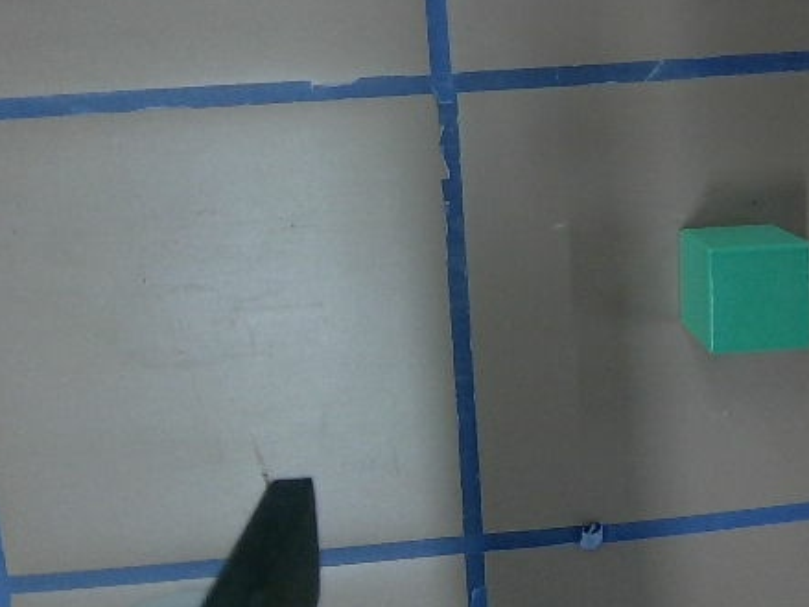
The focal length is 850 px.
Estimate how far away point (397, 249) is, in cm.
42.2
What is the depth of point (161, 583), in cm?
43.7
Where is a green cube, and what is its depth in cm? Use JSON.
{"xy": [747, 275], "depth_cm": 38.5}
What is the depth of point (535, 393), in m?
0.438
